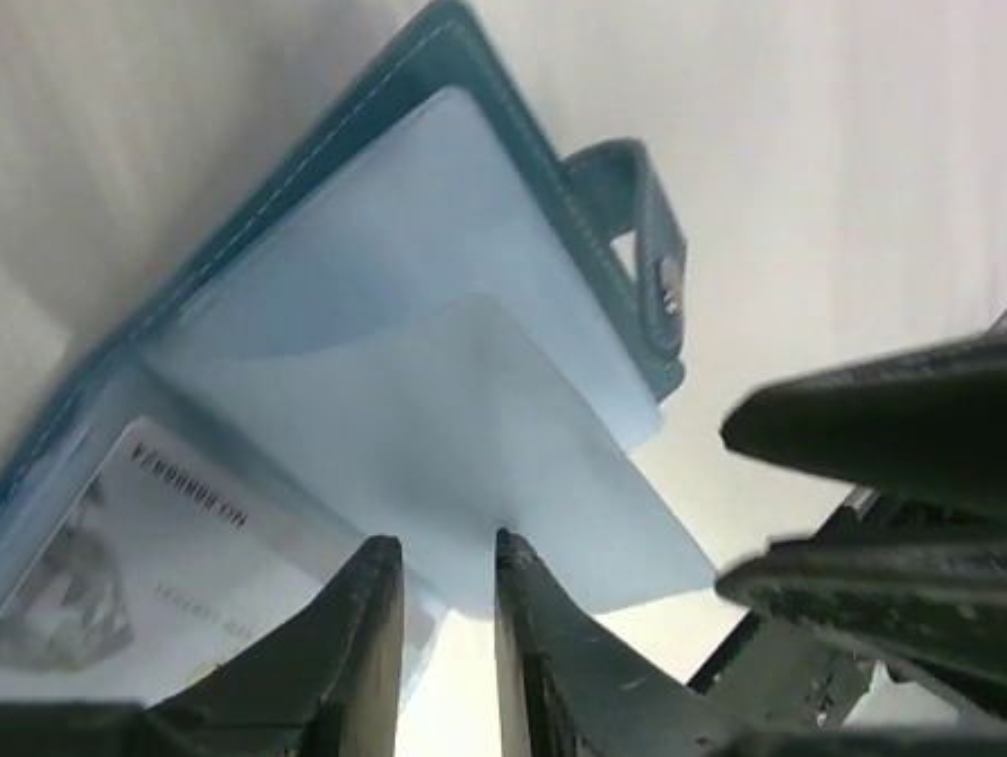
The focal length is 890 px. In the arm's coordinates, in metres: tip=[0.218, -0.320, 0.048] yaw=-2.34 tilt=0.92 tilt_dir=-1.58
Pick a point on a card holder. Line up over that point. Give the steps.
Card holder: pixel (412, 346)
Where the gripper would land: (373, 526)
Error right in the image ≈ 0.001 m
Error up in the image ≈ 0.035 m
Image right, in the arm's axes = (cos(yaw), sin(yaw)) = (cos(-2.34), sin(-2.34)) = (-0.696, -0.718)
Image up, in the arm's axes = (-sin(yaw), cos(yaw)) = (0.718, -0.696)
Move = error right × image right + error up × image up = 0.001 × (-0.696, -0.718) + 0.035 × (0.718, -0.696) = (0.024, -0.025) m
Target = tip + move = (0.218, -0.320) + (0.024, -0.025) = (0.242, -0.345) m
Distance to move = √(0.024² + (-0.025)²) = 0.035 m
Lined up already (within 0.02 m)? 0.035 ≥ 0.02, so no
